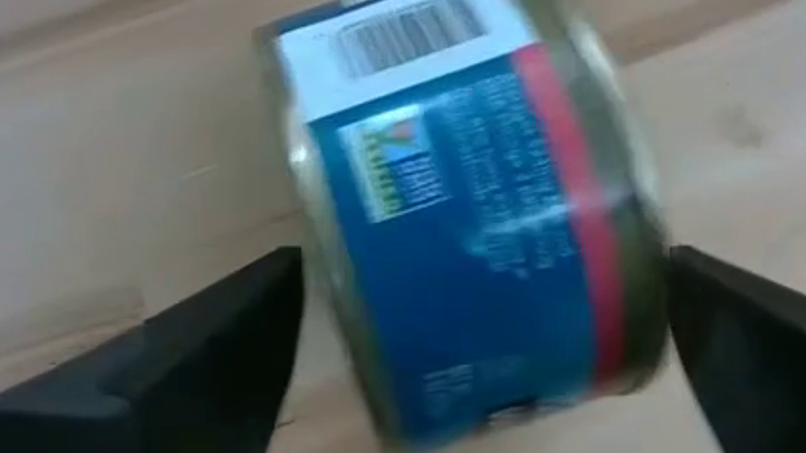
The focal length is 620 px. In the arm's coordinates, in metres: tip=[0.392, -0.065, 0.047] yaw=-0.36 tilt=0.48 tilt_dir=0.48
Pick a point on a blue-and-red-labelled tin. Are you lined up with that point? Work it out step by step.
Blue-and-red-labelled tin: pixel (469, 158)
Going straight down, the gripper lands at: (486, 272)
Offset right in the picture ≈ -0.014 m
Offset up in the picture ≈ 0.019 m
Picture right, in the arm's axes = (cos(yaw), sin(yaw)) = (cos(-0.36), sin(-0.36)) = (0.936, -0.352)
Picture up, in the arm's axes = (-sin(yaw), cos(yaw)) = (0.352, 0.936)
Move = offset right · picture right + offset up · picture up = -0.014 · (0.936, -0.352) + 0.019 · (0.352, 0.936) = (-0.006, 0.023) m
Goal = tip + move = (0.392, -0.065) + (-0.006, 0.023) = (0.386, -0.042) m
Distance to move = √((-0.006)² + 0.023²) = 0.024 m
Lined up (within 0.02 m)? 0.024 ≥ 0.02, so no
